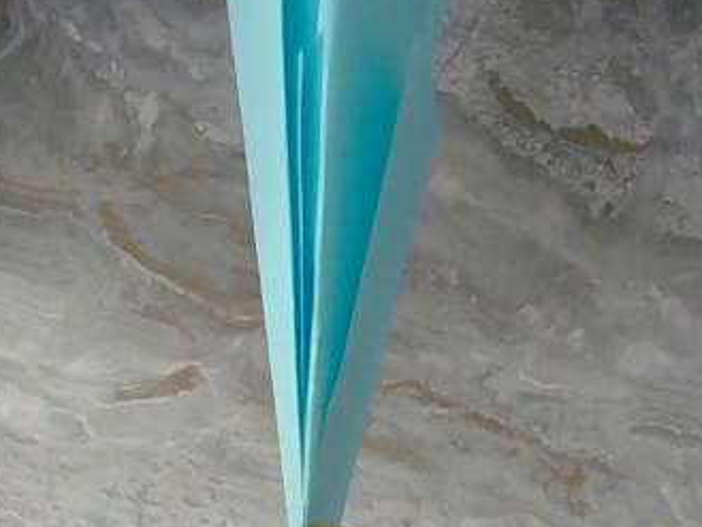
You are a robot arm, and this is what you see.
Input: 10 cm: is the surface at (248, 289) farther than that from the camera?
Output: Yes
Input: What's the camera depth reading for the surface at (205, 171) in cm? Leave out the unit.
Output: 21.3
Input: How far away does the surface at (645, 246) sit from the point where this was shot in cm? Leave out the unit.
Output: 20.1
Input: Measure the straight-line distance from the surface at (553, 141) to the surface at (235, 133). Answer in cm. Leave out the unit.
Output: 7.9
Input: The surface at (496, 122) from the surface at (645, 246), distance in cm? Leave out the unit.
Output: 4.6
